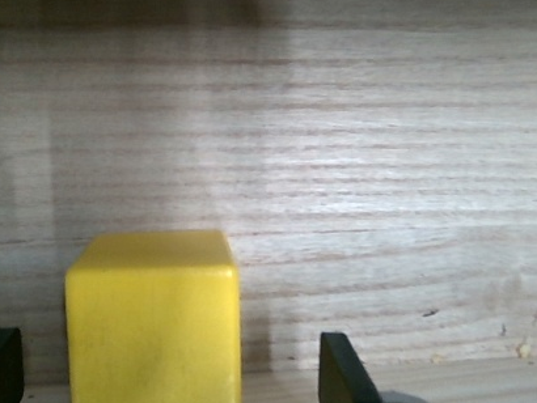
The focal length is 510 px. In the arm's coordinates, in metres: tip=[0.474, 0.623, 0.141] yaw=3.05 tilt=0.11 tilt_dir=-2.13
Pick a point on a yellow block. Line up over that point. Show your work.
Yellow block: pixel (153, 332)
Where the gripper would land: (175, 344)
Offset right in the picture ≈ -0.006 m
Offset up in the picture ≈ 0.010 m
Picture right, in the arm's axes = (cos(yaw), sin(yaw)) = (cos(3.05), sin(3.05)) = (-0.996, 0.091)
Picture up, in the arm's axes = (-sin(yaw), cos(yaw)) = (-0.091, -0.996)
Move = offset right × picture right + offset up × picture up = -0.006 × (-0.996, 0.091) + 0.010 × (-0.091, -0.996) = (0.005, -0.011) m
Target = tip + move = (0.474, 0.623) + (0.005, -0.011) = (0.479, 0.612) m
Length of the move = √(0.005² + (-0.011)²) = 0.012 m
Lined up before moving (within 0.02 m)? 0.012 < 0.02, so yes
